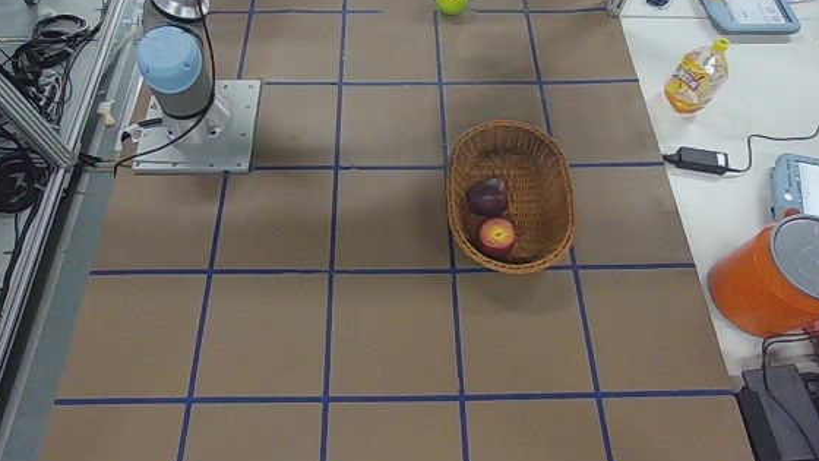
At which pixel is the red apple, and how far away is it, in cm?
(497, 236), 100.9 cm
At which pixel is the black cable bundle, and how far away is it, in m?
(13, 182), 1.990 m
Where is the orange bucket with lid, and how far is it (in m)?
(790, 277), 0.917 m
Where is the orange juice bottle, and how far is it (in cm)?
(701, 72), 125.9 cm
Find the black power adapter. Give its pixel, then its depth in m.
(705, 161), 1.256 m
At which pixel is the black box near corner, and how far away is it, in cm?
(800, 429), 90.2 cm
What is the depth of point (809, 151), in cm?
128.5
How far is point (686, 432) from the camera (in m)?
0.913
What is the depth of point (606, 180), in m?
1.158
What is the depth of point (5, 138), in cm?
198.8
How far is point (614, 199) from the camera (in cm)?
113.7
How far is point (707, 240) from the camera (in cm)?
117.1
